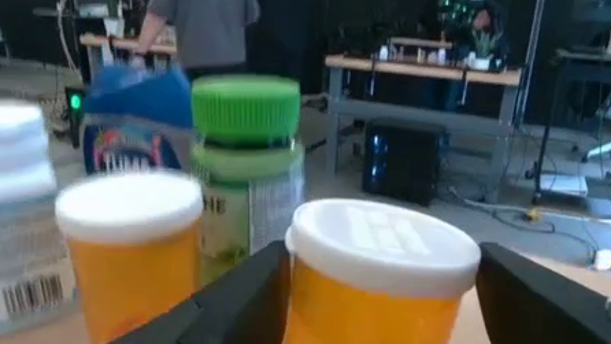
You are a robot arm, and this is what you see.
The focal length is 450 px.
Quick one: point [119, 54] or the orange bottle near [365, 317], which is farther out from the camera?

Point [119, 54]

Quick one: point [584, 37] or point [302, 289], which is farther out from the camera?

Point [584, 37]

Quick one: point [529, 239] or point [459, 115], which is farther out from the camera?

Point [459, 115]

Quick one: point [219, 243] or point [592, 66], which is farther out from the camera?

Point [592, 66]

